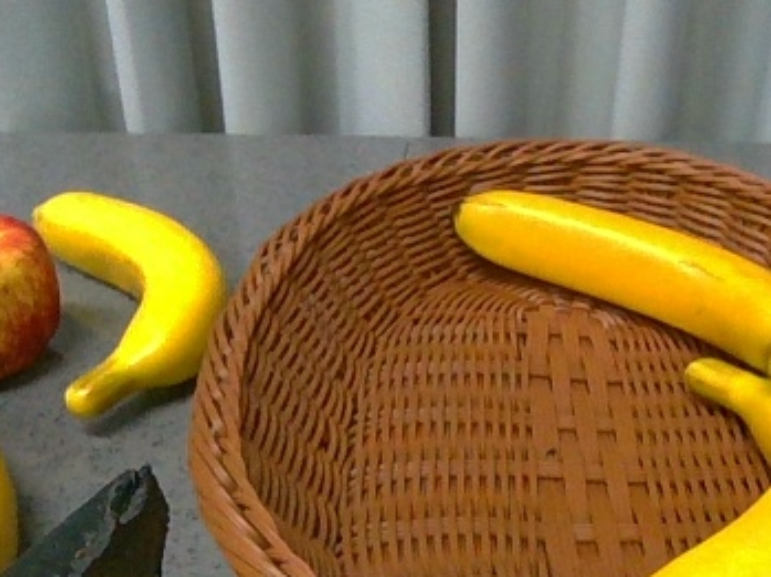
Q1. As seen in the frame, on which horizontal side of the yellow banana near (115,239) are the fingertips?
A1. right

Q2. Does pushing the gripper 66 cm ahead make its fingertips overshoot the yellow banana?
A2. yep

